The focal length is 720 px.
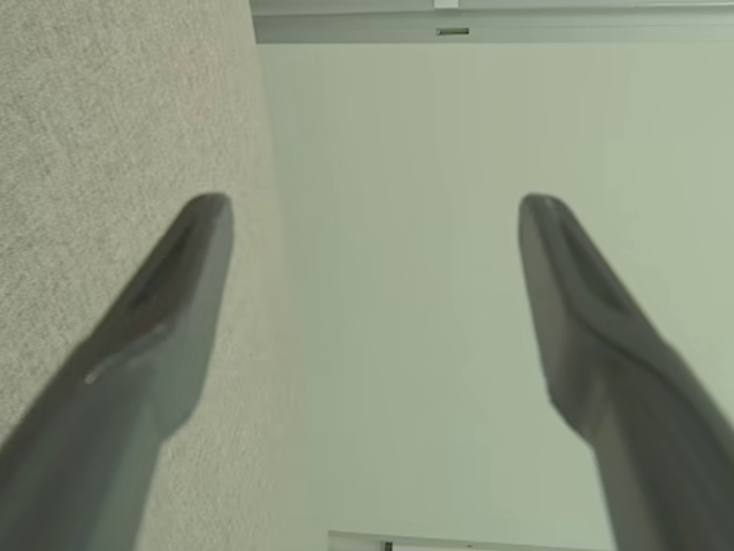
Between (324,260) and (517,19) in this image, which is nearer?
(517,19)

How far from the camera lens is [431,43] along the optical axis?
0.763 m

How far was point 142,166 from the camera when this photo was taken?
267 mm

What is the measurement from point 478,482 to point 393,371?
0.293m

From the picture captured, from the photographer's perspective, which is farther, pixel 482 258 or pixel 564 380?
pixel 482 258

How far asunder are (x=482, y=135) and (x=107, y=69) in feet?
2.115

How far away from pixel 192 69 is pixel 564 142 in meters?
0.607

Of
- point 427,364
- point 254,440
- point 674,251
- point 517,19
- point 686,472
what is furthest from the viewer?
point 427,364

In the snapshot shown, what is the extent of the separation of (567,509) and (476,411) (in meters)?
0.287

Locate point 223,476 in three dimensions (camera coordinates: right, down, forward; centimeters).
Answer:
(-7.3, 10.1, 37.8)

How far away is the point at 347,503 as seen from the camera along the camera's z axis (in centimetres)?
134.2

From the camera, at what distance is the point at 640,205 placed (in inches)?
34.22

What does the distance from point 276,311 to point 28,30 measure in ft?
0.991

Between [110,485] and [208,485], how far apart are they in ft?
0.989

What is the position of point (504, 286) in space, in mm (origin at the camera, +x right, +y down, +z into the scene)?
(184, 12, 969)

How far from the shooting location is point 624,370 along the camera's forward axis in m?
0.081

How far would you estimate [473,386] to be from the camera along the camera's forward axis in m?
1.107

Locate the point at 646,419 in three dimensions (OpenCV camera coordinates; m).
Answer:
(0.029, 0.015, 0.077)

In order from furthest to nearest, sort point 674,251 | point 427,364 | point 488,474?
point 488,474 > point 427,364 > point 674,251

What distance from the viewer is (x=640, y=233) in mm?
895

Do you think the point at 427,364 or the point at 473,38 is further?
the point at 427,364

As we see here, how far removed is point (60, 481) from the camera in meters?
0.067

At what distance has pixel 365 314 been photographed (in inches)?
40.96
